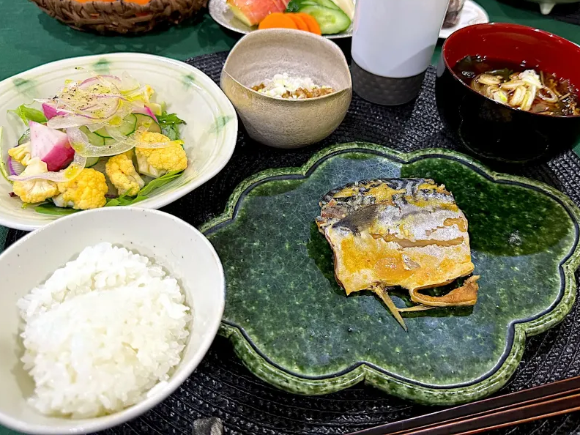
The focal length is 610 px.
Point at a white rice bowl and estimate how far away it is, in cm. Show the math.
Position in the image: (101, 332)
Edge pixels: (35, 407), (161, 268)
Span in pixels = sqrt((161 - 35)^2 + (407 - 268)^2) = 188 px
Physical span ≈ 9.6 cm
Depth = focal length * physical span / span in pixels = 610 * 9.6 / 188 = 31.1 cm
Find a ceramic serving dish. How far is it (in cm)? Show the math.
Position in the image: (359, 324)
Edge pixels: (230, 286), (573, 274)
Span in pixels = sqrt((573 - 230)^2 + (286 - 274)^2) = 343 px
Physical span ≈ 20.7 cm
Depth = focal length * physical span / span in pixels = 610 * 20.7 / 343 = 36.8 cm
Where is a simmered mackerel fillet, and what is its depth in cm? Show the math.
Position in the image: (398, 240)
Edge pixels: (319, 202), (476, 280)
Span in pixels = sqrt((476 - 319)^2 + (280 - 202)^2) = 175 px
Physical span ≈ 10.9 cm
Depth = focal length * physical span / span in pixels = 610 * 10.9 / 175 = 38.0 cm
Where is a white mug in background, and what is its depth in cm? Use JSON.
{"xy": [398, 19], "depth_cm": 44.9}
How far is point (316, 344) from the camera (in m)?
0.341
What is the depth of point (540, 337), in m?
0.362
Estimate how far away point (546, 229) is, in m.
0.403
